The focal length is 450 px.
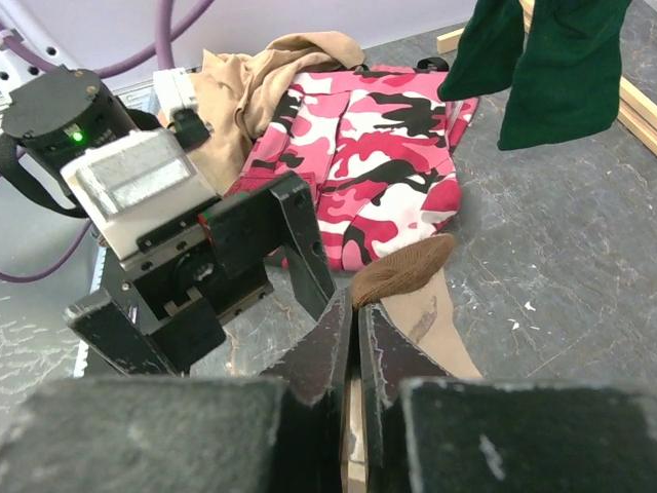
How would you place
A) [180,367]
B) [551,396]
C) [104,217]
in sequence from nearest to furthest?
[551,396]
[104,217]
[180,367]

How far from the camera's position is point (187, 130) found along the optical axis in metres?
0.204

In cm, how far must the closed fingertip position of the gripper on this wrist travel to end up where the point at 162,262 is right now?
13.3

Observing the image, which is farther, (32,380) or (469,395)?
(32,380)

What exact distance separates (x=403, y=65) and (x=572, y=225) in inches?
14.51

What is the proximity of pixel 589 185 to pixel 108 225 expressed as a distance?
479 millimetres

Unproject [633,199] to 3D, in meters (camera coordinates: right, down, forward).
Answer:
(0.330, -0.050, 0.453)

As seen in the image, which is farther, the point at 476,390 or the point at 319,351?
the point at 319,351

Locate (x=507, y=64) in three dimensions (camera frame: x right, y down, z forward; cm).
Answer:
(13.8, -14.0, 33.2)

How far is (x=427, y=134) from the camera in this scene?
54.2 centimetres

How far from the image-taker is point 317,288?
0.894 ft

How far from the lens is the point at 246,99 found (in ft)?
1.913

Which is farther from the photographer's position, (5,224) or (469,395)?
(5,224)

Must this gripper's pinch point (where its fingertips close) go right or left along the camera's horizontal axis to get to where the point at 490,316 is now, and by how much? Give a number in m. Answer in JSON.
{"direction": "right", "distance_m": 0.149}

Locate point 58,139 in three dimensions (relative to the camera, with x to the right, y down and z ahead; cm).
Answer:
(-14.1, -5.6, 24.2)

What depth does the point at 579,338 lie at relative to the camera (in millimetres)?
390

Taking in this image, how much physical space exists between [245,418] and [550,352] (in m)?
0.422

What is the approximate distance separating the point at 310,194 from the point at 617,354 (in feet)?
1.039

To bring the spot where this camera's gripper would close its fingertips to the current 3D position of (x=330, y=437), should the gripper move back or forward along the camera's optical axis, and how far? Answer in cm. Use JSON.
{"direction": "back", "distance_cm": 9.7}

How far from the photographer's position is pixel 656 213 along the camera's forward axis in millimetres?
438

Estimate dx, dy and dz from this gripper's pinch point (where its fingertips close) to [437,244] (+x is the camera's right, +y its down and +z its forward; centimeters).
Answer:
(2.8, -1.8, 0.3)

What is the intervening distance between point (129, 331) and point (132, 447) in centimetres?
20.7

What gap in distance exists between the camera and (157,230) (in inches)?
9.10

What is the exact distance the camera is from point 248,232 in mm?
261

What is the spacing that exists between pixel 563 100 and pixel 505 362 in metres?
0.231

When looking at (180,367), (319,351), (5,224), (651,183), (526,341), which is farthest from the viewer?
(5,224)

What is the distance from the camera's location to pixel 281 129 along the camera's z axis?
576mm
